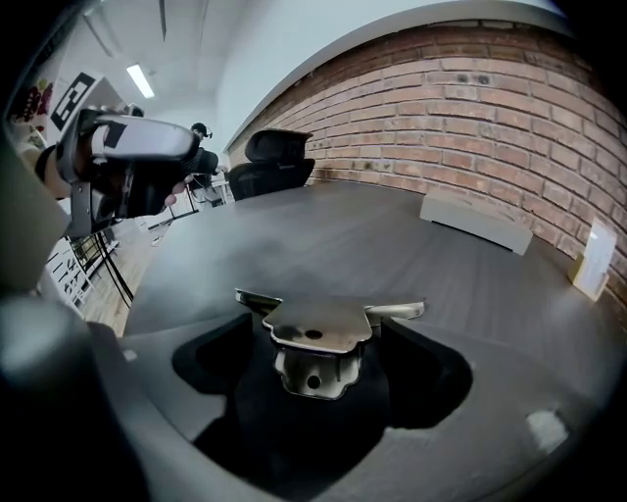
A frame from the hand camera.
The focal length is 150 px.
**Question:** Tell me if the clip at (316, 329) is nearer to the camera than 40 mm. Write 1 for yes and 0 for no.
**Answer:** 0

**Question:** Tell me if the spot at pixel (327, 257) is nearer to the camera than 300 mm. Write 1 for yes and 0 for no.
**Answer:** 1

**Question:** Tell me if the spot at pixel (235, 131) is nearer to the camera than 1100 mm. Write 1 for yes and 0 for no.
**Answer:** 0

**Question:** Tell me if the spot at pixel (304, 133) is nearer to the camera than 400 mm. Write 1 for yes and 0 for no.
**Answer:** 0

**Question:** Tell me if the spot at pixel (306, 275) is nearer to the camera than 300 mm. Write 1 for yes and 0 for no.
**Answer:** 1

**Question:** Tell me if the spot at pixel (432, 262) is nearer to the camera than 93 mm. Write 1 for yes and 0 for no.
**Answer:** 0

